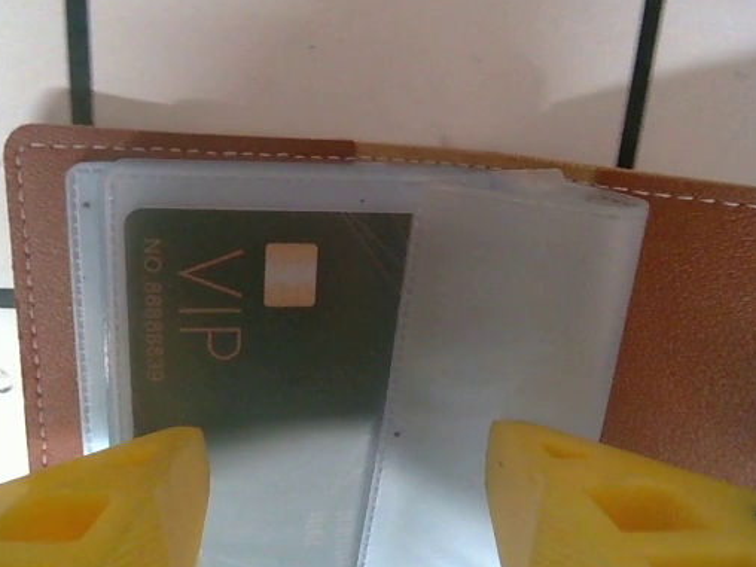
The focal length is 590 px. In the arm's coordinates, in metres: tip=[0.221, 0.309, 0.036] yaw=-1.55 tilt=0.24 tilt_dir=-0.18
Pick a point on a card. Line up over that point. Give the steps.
Card: at (264, 310)
Spot straight below the gripper: (344, 429)
Offset right in the picture ~ -0.013 m
Offset up in the picture ~ 0.023 m
Picture right, in the arm's axes = (cos(yaw), sin(yaw)) = (cos(-1.55), sin(-1.55)) = (0.021, -1.000)
Picture up, in the arm's axes = (-sin(yaw), cos(yaw)) = (1.000, 0.021)
Move = offset right * picture right + offset up * picture up = -0.013 * (0.021, -1.000) + 0.023 * (1.000, 0.021) = (0.023, 0.013) m
Goal = tip + move = (0.221, 0.309) + (0.023, 0.013) = (0.244, 0.322) m
Distance to move = sqrt(0.023**2 + 0.013**2) = 0.026 m
Lined up before the move (within 0.02 m)? 0.026 >= 0.02, so no
